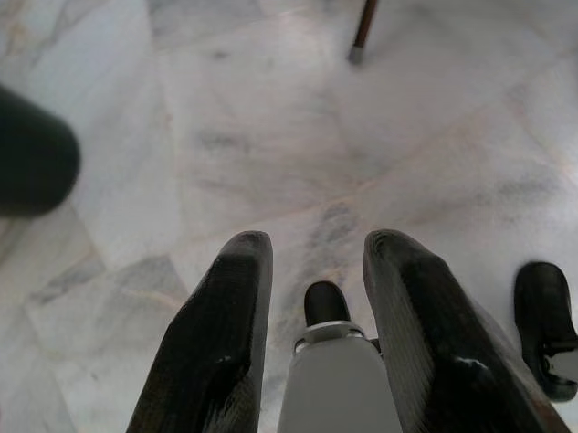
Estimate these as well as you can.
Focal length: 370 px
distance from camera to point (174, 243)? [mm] 694 mm
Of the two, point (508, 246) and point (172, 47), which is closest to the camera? point (508, 246)
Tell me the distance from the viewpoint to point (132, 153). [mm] 749 mm
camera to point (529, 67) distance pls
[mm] 608 mm
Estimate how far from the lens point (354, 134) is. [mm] 645 mm
